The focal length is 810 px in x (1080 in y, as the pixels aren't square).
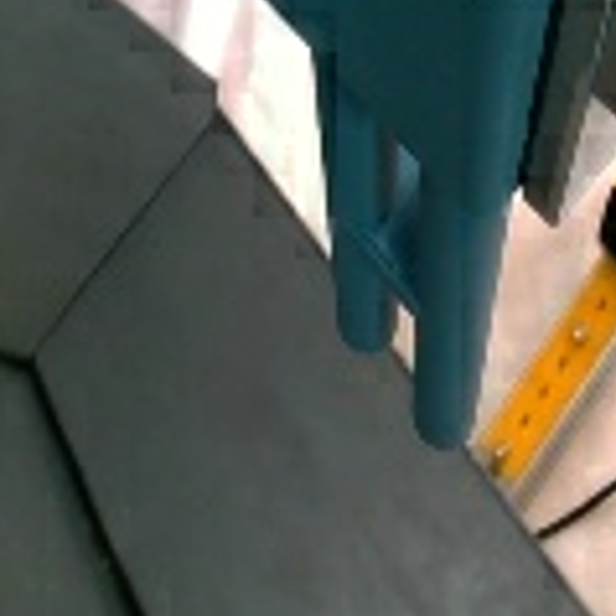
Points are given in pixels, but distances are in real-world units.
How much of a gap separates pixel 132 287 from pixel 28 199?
8.1cm

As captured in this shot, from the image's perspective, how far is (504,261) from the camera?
2.004ft

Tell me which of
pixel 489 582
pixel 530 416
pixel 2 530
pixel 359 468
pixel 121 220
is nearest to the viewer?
pixel 2 530

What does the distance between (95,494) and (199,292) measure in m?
0.125

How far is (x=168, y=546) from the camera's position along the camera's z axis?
0.466 meters

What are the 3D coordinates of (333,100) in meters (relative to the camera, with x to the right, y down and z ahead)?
(0.005, -0.032, 0.165)

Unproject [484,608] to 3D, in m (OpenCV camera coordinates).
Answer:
(0.097, 0.123, 0.455)

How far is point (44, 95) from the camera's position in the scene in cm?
53.3

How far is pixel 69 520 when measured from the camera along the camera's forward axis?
0.470 meters

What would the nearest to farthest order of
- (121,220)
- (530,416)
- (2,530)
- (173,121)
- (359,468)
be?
1. (2,530)
2. (359,468)
3. (530,416)
4. (121,220)
5. (173,121)

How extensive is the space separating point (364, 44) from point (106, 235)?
18.32 inches

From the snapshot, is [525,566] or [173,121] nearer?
[525,566]

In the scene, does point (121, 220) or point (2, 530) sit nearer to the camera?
point (2, 530)

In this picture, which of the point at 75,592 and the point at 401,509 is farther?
the point at 401,509

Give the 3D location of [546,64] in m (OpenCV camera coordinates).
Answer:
(0.037, -0.028, 0.122)

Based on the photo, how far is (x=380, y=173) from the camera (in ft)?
0.583

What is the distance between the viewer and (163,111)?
62.1cm

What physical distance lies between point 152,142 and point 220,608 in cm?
27.8

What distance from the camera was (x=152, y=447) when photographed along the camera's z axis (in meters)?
0.497

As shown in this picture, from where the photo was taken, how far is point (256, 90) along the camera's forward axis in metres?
0.792

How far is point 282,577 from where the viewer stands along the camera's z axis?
0.458m

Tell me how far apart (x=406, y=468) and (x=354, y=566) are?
0.194 ft

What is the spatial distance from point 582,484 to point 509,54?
49.3 cm
